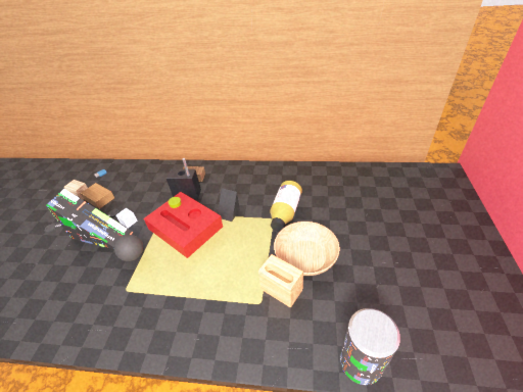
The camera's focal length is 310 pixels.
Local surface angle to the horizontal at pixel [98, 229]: 39°
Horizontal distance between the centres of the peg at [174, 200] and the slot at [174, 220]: 5 centimetres
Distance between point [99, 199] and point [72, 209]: 11 centimetres
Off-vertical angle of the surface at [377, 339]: 90°
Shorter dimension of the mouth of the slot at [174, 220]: 2 centimetres
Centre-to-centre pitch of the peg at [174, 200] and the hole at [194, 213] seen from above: 6 centimetres
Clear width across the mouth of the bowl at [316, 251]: 13 centimetres
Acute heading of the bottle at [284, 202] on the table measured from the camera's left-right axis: 71°
